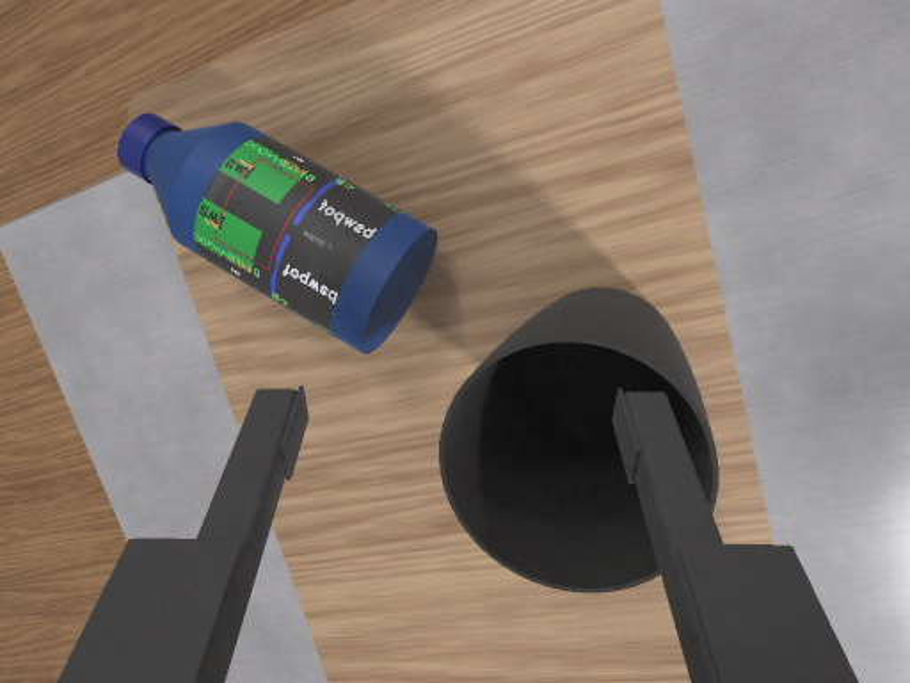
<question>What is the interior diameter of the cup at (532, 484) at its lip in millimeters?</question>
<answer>81</answer>
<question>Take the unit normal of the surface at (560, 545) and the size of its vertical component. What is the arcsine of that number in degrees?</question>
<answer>1</answer>
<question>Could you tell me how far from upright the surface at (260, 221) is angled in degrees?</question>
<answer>77</answer>
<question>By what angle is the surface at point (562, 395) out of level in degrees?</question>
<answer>0</answer>
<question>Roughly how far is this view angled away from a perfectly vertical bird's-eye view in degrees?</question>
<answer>22</answer>
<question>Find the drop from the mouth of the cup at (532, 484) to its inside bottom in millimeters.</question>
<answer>109</answer>
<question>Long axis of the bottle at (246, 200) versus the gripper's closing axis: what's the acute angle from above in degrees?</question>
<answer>26</answer>
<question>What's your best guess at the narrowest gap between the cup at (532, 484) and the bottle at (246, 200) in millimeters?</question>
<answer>53</answer>
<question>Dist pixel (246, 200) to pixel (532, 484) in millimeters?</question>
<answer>164</answer>
